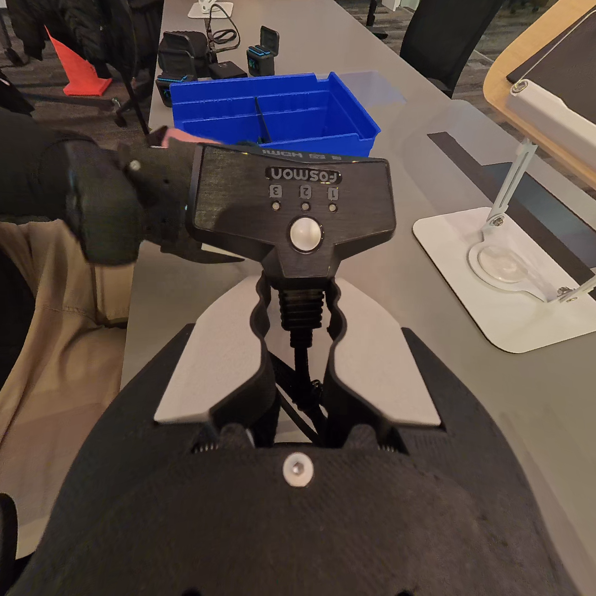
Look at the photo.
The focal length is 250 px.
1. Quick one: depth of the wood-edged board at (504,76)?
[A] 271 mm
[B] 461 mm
A
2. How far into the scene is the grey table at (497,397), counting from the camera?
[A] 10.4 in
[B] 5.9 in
A
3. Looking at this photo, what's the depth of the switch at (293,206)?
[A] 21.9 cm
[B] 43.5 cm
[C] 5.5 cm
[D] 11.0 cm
D
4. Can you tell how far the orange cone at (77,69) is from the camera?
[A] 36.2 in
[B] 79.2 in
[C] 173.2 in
B
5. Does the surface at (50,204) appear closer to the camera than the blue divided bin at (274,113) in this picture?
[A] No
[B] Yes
B
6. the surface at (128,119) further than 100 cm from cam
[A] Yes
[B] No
A
